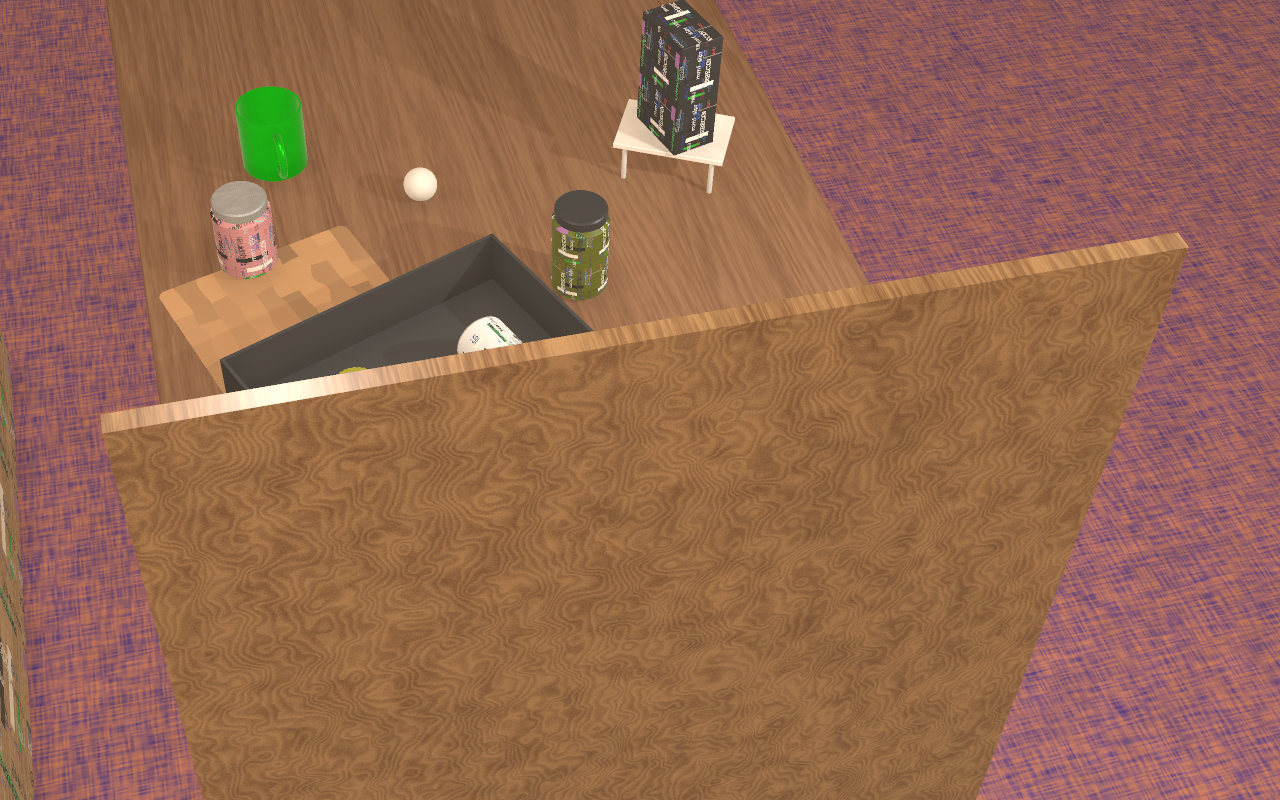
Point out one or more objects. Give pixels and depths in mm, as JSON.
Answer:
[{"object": "jar", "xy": [243, 230], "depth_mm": 2080}]

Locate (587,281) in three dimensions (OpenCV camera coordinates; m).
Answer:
(-0.066, -0.149, 2.121)

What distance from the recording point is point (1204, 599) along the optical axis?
3001 millimetres

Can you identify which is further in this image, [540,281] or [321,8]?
[321,8]

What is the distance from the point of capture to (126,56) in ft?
8.03

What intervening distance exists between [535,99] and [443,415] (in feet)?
3.77

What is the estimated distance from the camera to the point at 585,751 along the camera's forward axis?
5.952 feet

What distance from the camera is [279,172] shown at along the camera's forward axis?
7.389 ft

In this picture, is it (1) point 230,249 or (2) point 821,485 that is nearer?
(2) point 821,485

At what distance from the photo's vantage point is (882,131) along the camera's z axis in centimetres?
386.6

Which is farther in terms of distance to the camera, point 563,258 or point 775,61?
point 775,61

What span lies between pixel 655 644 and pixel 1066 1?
304.2cm

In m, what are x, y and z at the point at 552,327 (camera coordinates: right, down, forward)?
(-0.108, -0.089, 2.084)

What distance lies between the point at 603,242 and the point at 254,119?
1.805ft

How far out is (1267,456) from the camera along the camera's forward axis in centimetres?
324.2

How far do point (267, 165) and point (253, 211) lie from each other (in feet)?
0.67

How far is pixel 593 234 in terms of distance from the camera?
2.07 meters

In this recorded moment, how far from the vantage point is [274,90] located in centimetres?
226.9
